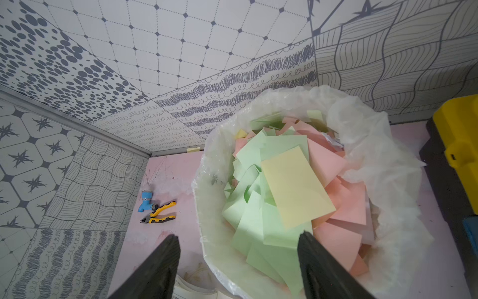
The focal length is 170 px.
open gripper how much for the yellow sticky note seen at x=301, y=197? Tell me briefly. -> Approximately 2.0 inches.
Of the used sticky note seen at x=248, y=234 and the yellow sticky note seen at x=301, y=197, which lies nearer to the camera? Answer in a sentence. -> Pretty sure it's the yellow sticky note.
